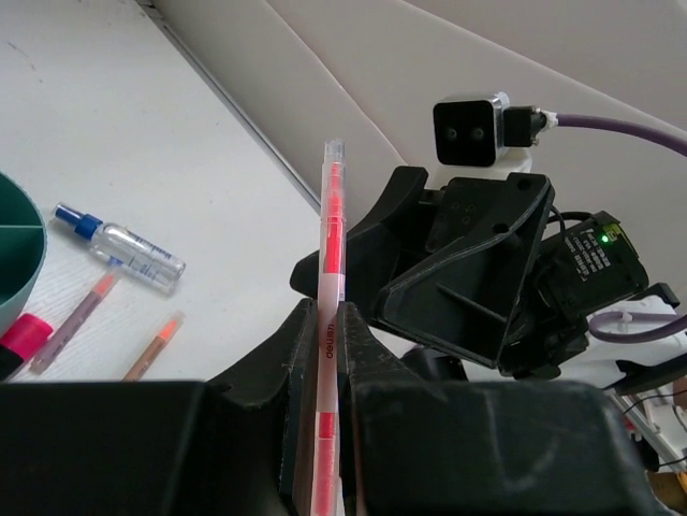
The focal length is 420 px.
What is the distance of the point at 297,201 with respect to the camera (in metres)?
0.697

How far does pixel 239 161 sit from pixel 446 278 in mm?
540

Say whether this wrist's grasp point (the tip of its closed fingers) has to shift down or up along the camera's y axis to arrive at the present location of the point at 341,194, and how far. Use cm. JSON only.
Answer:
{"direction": "up", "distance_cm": 4.3}

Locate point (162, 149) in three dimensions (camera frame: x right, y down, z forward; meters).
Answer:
(-0.245, -0.152, 0.556)

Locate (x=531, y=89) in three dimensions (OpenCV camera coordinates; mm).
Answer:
(267, -251, 600)

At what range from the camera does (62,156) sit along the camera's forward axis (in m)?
0.452

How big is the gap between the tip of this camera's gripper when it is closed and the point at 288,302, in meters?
0.414

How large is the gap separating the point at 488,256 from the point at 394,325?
75 millimetres

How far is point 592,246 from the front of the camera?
0.259 m

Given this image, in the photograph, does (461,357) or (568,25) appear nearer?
(461,357)

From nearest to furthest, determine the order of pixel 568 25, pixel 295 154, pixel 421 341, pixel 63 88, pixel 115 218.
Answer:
pixel 421 341
pixel 115 218
pixel 63 88
pixel 568 25
pixel 295 154

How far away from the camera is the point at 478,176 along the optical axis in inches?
10.27

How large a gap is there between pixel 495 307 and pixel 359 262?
71 millimetres

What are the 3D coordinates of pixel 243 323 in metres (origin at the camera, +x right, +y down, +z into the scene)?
(-0.121, 0.069, 0.490)

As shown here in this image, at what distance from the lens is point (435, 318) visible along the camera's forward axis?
18.0 centimetres

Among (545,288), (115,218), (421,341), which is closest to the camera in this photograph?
(421,341)

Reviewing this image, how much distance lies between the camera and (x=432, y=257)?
18.0 cm

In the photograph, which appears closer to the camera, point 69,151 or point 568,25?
point 69,151

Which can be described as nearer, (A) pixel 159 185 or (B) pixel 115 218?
(B) pixel 115 218

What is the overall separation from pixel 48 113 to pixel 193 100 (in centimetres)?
23.0

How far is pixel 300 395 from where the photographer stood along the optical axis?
83mm

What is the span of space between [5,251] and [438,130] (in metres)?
0.313

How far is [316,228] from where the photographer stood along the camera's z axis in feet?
2.259

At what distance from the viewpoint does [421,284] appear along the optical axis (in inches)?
6.67

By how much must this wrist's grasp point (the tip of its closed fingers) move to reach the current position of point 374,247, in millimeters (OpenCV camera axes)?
(20, -25, 74)

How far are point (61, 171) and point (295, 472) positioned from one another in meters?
0.489

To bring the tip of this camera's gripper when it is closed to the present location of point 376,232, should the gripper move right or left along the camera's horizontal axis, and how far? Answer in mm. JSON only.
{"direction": "right", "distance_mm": 22}
